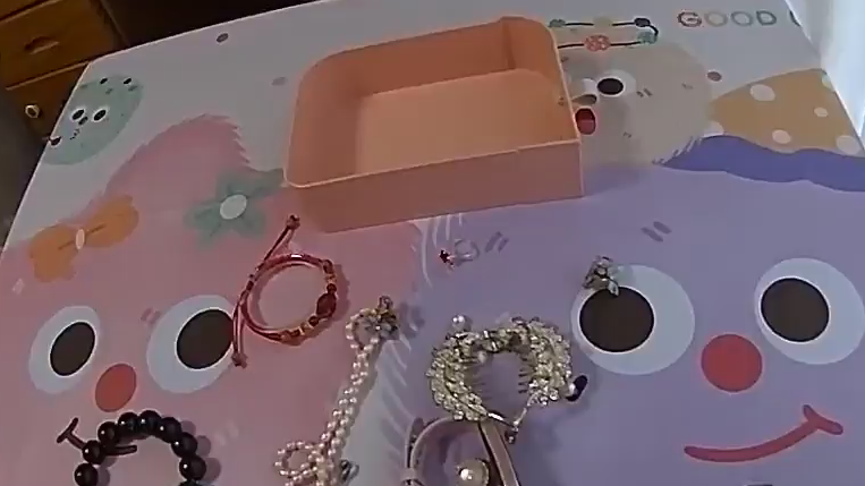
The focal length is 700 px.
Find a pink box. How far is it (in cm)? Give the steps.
Location: (444, 120)
Endpoints: (289, 142), (569, 103)
Size in pixels = √((569 − 289)² + (142 − 103)²) = 283 px
Actual size ≈ 18.7 cm
Depth = focal length × actual size / size in pixels = 700 × 18.7 / 283 = 46.3 cm
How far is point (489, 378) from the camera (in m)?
0.366
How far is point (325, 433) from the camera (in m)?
0.359
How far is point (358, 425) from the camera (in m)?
0.363
